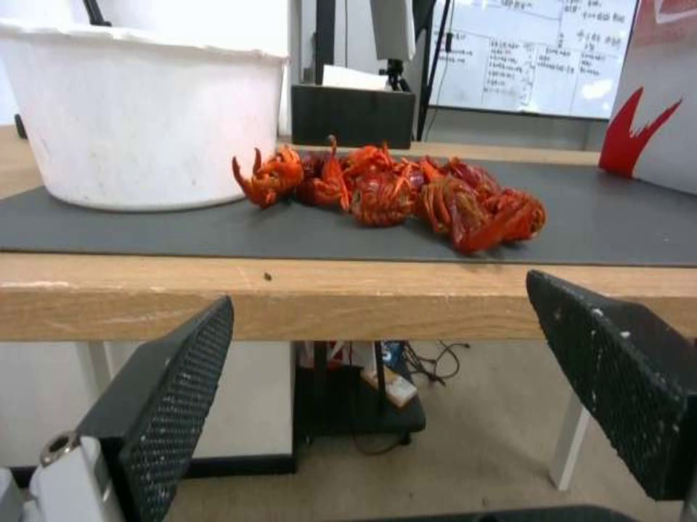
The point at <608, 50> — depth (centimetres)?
Maybe 255.8 cm.
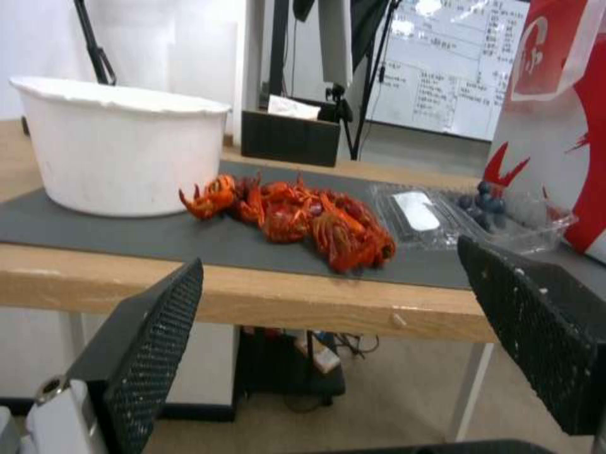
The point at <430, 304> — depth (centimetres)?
Maybe 25.6 cm.
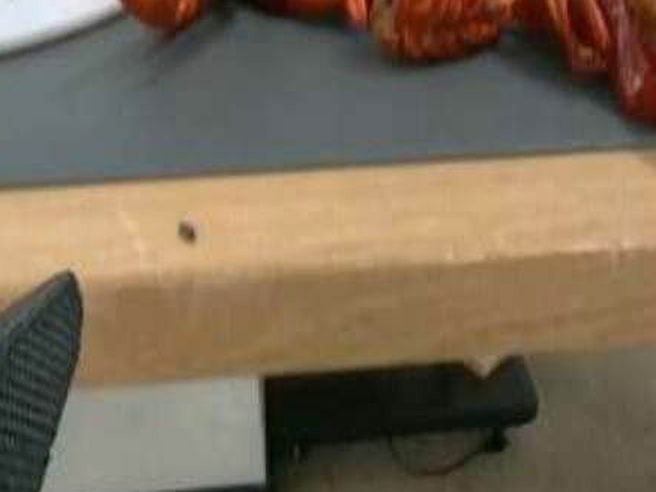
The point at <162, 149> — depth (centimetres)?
Maybe 19.0 cm.
